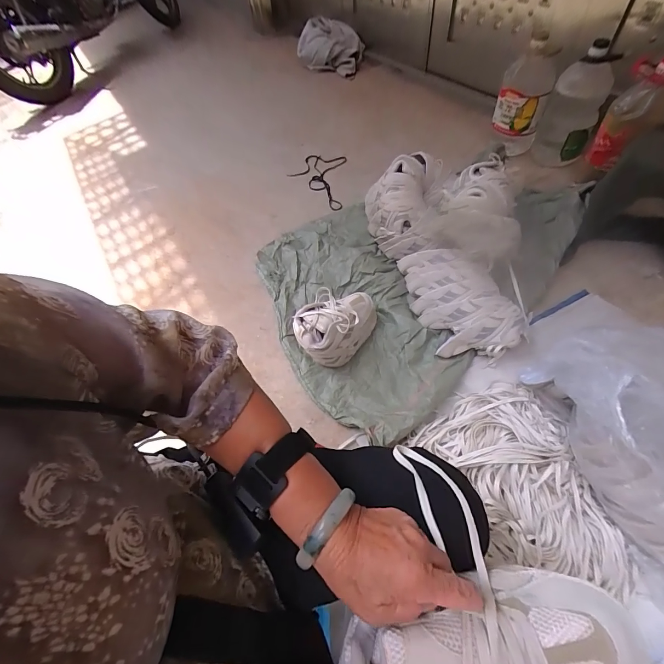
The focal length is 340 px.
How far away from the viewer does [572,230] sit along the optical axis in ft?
2.995

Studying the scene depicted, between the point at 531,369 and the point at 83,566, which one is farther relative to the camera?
the point at 531,369

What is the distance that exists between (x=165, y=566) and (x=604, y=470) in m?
0.643

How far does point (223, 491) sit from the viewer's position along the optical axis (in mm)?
298

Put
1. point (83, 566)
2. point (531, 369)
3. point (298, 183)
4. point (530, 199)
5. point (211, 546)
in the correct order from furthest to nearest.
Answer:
point (298, 183), point (530, 199), point (531, 369), point (211, 546), point (83, 566)

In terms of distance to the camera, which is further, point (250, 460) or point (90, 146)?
point (90, 146)

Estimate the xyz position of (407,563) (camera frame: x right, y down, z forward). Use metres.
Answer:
(0.053, 0.162, 0.239)

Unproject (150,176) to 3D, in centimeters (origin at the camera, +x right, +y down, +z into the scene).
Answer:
(-85.8, -73.8, 162.0)

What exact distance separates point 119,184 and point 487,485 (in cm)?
189.1

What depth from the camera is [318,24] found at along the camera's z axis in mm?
2043

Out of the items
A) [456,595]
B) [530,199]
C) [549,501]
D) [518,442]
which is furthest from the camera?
[530,199]

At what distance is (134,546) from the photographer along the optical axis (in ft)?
0.629

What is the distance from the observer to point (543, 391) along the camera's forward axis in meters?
0.756

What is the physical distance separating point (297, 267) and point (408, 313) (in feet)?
1.259

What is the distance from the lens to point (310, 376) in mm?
879

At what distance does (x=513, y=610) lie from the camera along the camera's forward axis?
268 mm

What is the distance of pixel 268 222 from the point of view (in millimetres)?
1351

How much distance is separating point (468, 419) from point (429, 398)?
0.089 m

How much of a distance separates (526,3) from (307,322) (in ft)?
5.001

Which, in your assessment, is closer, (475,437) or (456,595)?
(456,595)

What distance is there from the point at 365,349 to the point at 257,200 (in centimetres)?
88.4

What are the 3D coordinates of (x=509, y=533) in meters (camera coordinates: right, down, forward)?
(0.290, 0.329, 0.557)

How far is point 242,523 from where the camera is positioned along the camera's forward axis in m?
0.282
